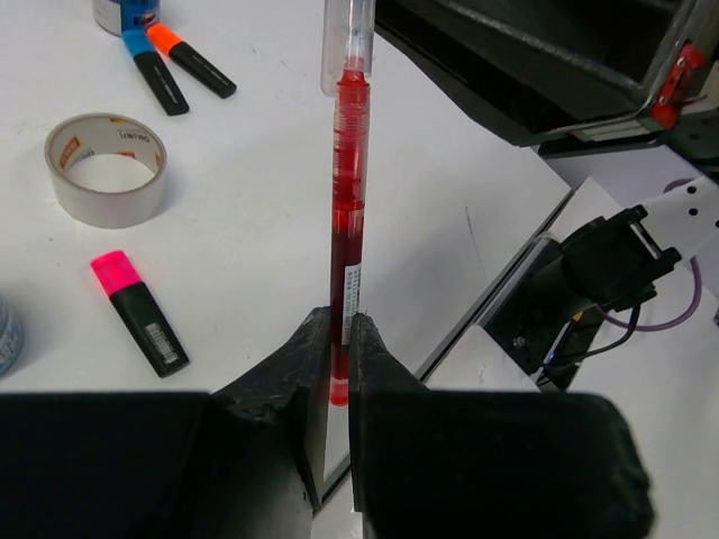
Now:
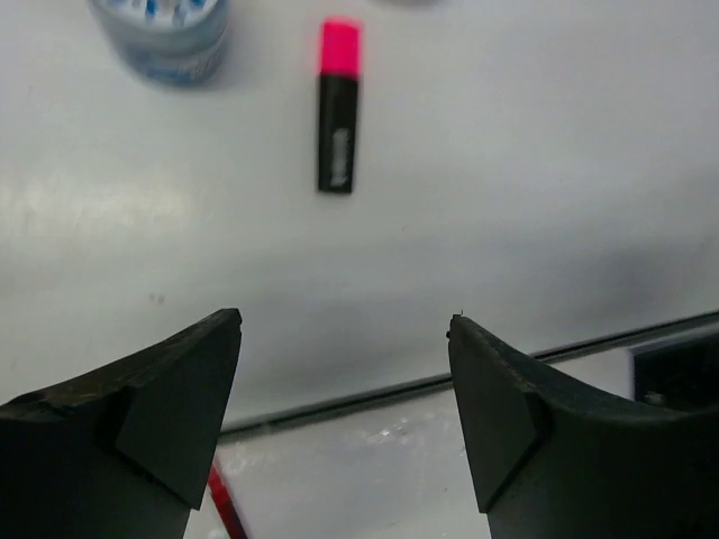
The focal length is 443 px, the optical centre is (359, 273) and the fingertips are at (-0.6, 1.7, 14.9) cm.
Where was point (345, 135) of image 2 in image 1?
[155, 326]
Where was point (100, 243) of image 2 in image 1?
out of view
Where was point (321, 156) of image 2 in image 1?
[145, 351]
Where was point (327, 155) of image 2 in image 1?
[150, 346]
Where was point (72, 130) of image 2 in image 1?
out of view
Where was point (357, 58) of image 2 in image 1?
[134, 269]
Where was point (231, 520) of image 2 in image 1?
out of view
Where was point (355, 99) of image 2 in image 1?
[150, 295]
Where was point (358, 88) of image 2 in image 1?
[147, 287]
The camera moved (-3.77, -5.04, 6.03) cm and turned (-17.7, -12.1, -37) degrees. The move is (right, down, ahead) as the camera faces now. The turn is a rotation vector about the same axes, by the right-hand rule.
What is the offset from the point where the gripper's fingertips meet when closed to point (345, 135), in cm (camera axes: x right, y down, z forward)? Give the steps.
Match in image 1: (155, 326)
Lens distortion: small
Corrected for the turn = (155, 326) rotated by (17.7, 12.1, 37) degrees = (299, 95)
Shift in x = 299 - 345 = -46 px
Pixels from centre = 299 - 359 = -60 px
Depth = (focal length · move right - pixels from centre · move ahead) / shift = (443 · (-3.77) - (-60) · 6.03) / (-46) = (-1670.11 - (-361.8)) / (-46) = -1308.31 / (-46) = 28.4 cm
Right of the camera = (x - centre x) · depth / focal length = (345 - 359) · 28.4 / 443 = -0.9 cm
Down from the camera = (y - centre y) · depth / focal length = (135 - 273) · 28.4 / 443 = -8.8 cm
Offset = (right, down, depth) - fingertips = (-0.9, -8.8, 28.4) - (-0.6, 1.7, 14.9) = (-0.3, -10.5, 13.5) cm
Between the fingers? no
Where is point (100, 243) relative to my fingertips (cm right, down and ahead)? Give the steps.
Match in image 1: out of view, so can't triangulate
Estimated depth ≈ 24.5 cm
Right of the camera ≈ -14.5 cm
Down from the camera ≈ -1.7 cm
Offset = (right, down, depth) - fingertips = (-14.5, -1.7, 24.5) - (-0.6, 1.7, 14.9) = (-13.9, -3.4, 9.6) cm
Between the fingers? no
